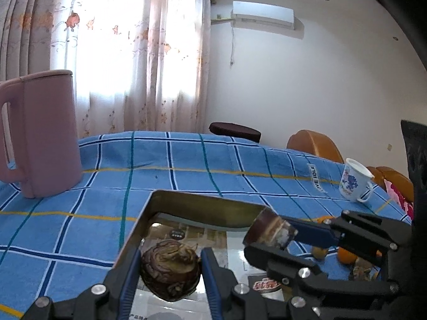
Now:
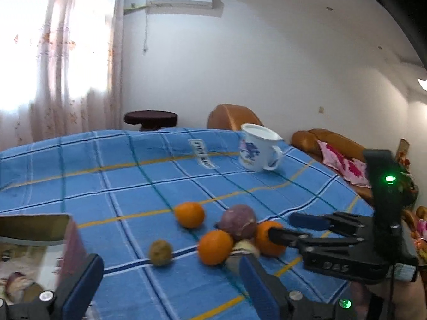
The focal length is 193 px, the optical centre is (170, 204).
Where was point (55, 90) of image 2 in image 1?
[150, 87]
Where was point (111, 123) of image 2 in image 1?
[195, 130]
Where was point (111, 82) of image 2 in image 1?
[199, 89]
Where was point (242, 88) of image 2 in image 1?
[321, 115]
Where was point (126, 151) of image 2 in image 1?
[262, 162]
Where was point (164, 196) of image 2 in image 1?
[302, 208]
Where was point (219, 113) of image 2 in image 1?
[303, 138]
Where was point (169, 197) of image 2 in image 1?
[305, 209]
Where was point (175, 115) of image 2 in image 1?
[259, 133]
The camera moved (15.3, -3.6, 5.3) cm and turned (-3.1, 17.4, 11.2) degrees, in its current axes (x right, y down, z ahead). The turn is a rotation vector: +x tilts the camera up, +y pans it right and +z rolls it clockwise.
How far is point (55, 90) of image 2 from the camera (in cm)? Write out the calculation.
Match in image 1: (150, 87)
Lens distortion: too large to triangulate
Estimated depth ≈ 107.7 cm
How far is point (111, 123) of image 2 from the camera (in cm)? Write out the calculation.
Match in image 1: (195, 130)
Lens distortion: too large to triangulate
Estimated depth ≈ 211.6 cm
